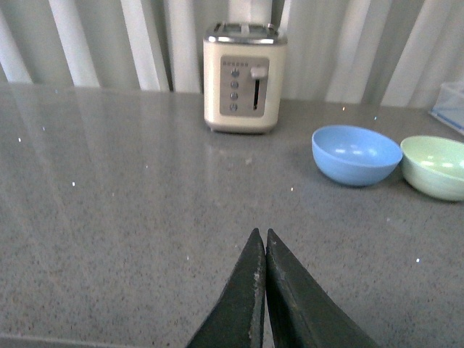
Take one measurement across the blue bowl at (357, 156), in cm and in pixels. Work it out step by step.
Actual size: about 13.0 cm
Edges: (313, 155), (402, 155)
Size in the image = 402 - 313 = 89 px
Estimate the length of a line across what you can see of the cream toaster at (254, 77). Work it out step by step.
Actual size: about 14.2 cm
Edges: (204, 76), (282, 79)
Size in the image = sqrt((282 - 204)^2 + (79 - 76)^2) = 78 px
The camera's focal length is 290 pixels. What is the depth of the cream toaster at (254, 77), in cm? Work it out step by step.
Distance from the camera = focal length * actual size / size in the image = 290 * 14.2 / 78 = 52.8 cm
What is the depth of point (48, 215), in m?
0.37
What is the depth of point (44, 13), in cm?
72.1
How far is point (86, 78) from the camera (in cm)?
80.3
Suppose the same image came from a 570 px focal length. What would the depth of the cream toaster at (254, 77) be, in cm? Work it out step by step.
Distance from the camera = focal length * actual size / size in the image = 570 * 14.2 / 78 = 103.8 cm
